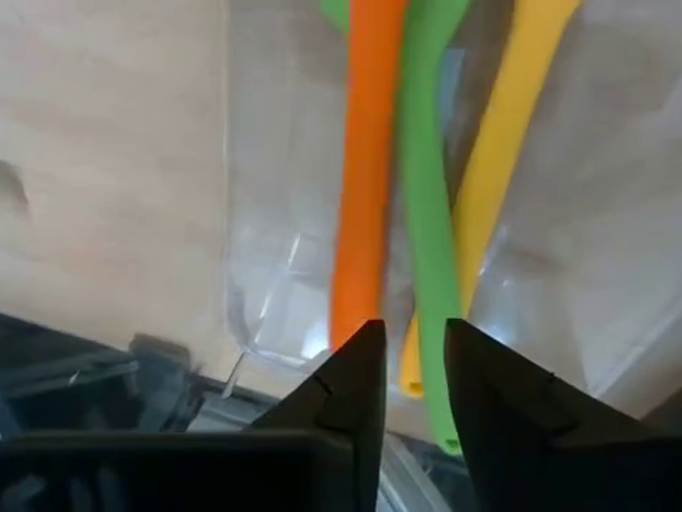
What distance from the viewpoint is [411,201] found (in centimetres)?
12.0

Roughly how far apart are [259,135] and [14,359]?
0.18 meters

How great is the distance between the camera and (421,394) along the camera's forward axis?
0.592 feet

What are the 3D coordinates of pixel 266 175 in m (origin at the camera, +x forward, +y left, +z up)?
(0.140, 0.022, 0.024)

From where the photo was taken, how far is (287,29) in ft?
0.36

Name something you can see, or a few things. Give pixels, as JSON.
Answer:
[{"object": "green handle", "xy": [436, 334]}]

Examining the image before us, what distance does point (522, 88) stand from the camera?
0.331 ft

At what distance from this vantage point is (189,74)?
12.5 cm

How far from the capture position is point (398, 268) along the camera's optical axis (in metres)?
0.15

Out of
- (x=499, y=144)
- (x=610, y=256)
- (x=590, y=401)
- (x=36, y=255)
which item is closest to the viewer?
(x=590, y=401)

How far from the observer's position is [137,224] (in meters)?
0.17

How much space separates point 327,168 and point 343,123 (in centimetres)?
1.5

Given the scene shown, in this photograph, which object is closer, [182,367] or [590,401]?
[590,401]

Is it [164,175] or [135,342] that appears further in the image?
[135,342]

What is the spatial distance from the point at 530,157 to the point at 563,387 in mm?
68

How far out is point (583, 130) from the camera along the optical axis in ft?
0.36

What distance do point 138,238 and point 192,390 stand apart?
0.09 meters

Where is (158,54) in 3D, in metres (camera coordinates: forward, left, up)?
(0.123, 0.048, 0.053)
